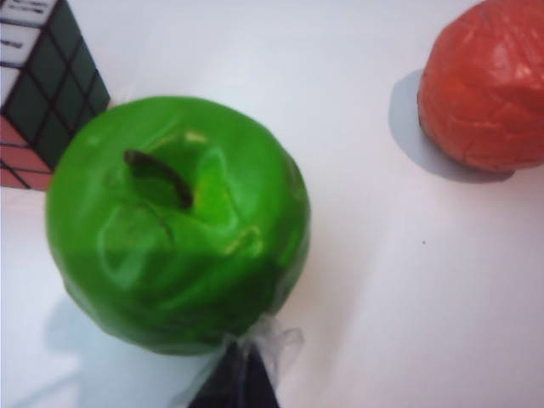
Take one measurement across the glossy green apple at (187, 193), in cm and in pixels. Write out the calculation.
Actual span ≈ 7.1 cm
Edges: (131, 343), (221, 105)
Span in the image = √((221 − 131)² + (343 − 105)²) = 254 px
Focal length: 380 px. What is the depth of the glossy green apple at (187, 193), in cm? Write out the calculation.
Depth = focal length × actual span ÷ span in the image = 380 × 7.1 ÷ 254 = 10.6 cm
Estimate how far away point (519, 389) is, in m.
0.15
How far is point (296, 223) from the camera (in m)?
0.11
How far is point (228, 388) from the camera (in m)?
0.08
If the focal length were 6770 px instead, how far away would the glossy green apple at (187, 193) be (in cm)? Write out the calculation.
Depth = focal length × actual span ÷ span in the image = 6770 × 7.1 ÷ 254 = 189.2 cm
